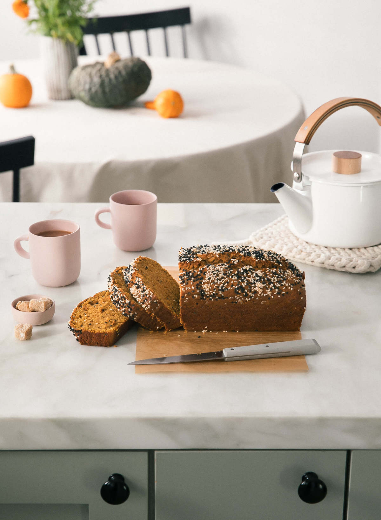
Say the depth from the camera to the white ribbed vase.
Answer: 219.4 centimeters
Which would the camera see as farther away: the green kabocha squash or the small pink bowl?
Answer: The green kabocha squash
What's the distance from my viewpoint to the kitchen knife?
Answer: 94.2 centimeters
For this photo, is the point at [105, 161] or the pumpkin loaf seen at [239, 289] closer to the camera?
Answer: The pumpkin loaf seen at [239, 289]
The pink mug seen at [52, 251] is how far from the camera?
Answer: 107.0 centimeters
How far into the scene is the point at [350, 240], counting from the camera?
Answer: 115.0 centimeters
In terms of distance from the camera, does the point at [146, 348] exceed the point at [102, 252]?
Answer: No
